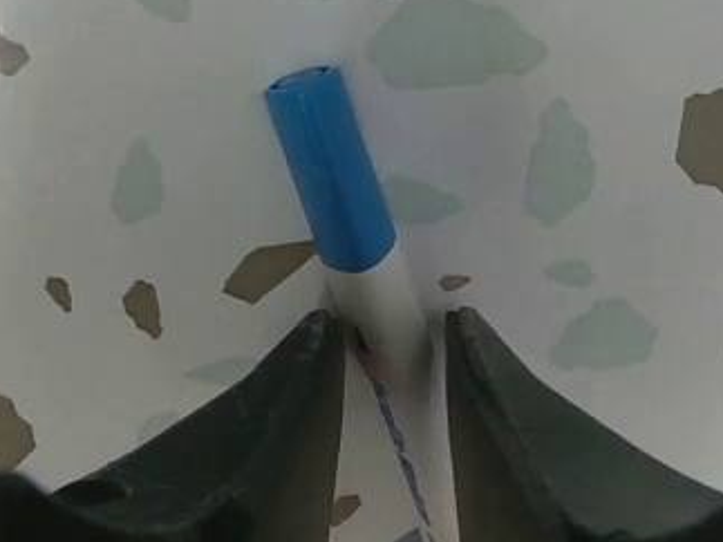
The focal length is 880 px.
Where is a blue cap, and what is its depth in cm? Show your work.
Location: (310, 101)
Opposite edges: (298, 72), (365, 269)
Size in the image = √((365 - 298)² + (269 - 72)²) = 208 px
Real size ≈ 3.3 cm
Depth = focal length × real size / size in the image = 880 × 3.3 / 208 = 14.0 cm
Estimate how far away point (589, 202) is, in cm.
14.8
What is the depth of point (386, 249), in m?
0.14
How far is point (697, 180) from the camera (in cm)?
14.8
